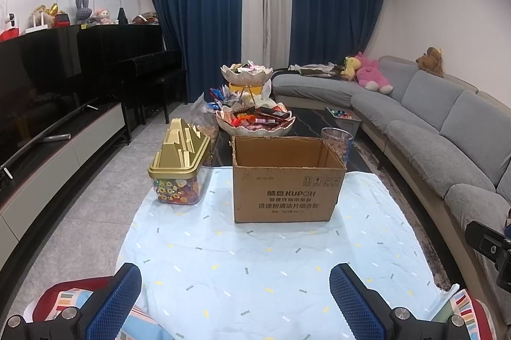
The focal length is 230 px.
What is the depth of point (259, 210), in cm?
49.9
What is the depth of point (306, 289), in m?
0.391
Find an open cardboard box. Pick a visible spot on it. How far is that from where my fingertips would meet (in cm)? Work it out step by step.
Where the fingertips would meet: at (234, 259), depth ≈ 13.1 cm
Open cardboard box: at (286, 181), depth ≈ 44.6 cm
Ahead = object depth - fingertip depth = 44.6 - 13.1 = 31.5 cm
Right of the fingertips ≈ 10.1 cm
Down from the fingertips ≈ -7.2 cm
Distance = √(ahead² + right² + down²) = √(31.5² + 10.1² + (-7.2)²) = 33.9 cm
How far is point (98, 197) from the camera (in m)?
1.266
